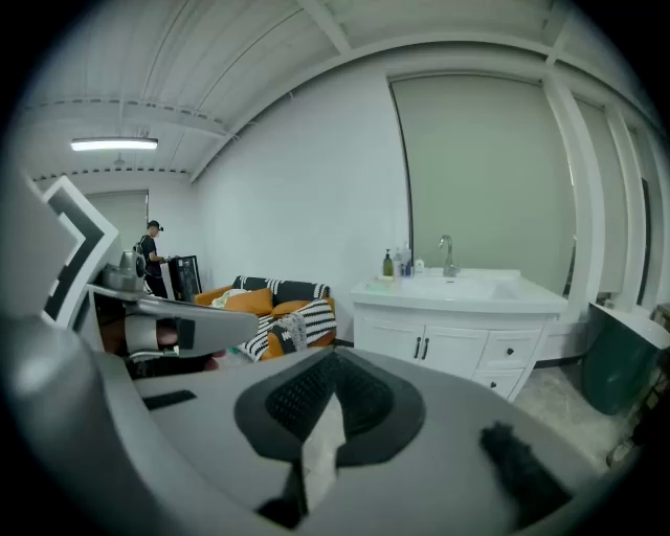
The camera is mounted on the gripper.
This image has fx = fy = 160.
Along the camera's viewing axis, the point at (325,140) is 46 in out.
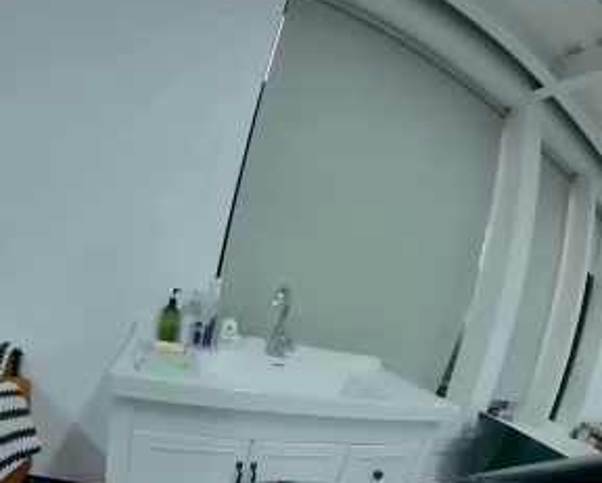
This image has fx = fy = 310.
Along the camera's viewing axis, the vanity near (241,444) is 25 in out.
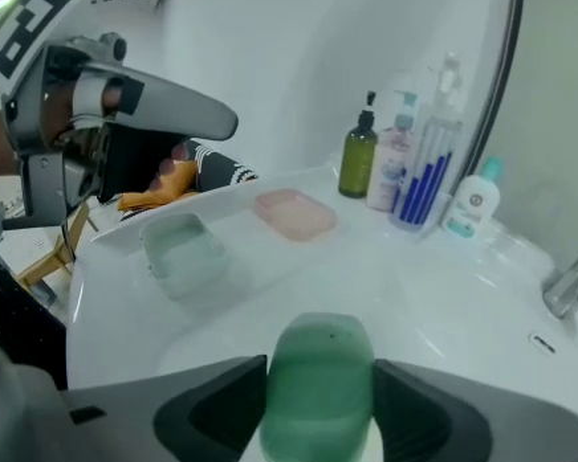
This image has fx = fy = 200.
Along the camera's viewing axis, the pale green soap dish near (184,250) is 8 in out.
